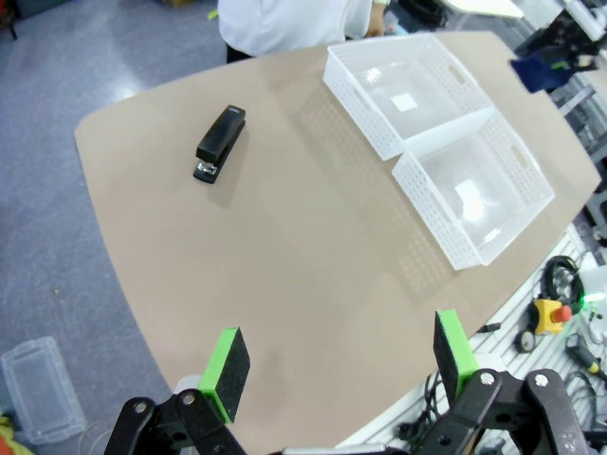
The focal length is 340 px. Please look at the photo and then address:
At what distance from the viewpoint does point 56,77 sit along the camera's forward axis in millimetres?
1455

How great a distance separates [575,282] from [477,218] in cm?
49.4

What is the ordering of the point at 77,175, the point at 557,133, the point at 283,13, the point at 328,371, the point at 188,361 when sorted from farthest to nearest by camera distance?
the point at 77,175, the point at 557,133, the point at 283,13, the point at 328,371, the point at 188,361

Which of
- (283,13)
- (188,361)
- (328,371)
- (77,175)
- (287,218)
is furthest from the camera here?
(77,175)

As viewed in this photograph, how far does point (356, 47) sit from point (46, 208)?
1.425 m

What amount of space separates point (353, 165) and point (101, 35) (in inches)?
80.79

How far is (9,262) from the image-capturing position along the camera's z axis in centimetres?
109.6

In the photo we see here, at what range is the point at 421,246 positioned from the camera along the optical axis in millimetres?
515

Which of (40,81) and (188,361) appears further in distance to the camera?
(40,81)

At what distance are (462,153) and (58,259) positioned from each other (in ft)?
4.809

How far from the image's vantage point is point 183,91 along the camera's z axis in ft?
1.676

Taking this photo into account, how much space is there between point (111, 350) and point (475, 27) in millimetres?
3141

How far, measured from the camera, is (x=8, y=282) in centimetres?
106.6

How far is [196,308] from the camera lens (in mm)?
406

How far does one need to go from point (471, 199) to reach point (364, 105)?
0.259 m

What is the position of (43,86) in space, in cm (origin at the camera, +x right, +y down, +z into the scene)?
(-147.9, -82.8, 141.6)

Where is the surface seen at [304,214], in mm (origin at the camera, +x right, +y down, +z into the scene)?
(1, -26, 486)

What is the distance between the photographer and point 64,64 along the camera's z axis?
1.494m

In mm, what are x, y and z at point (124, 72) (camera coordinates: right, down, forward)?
(-979, -875, 1557)

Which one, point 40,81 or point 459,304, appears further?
point 40,81

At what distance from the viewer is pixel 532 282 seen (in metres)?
0.727

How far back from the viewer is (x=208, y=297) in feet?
1.361
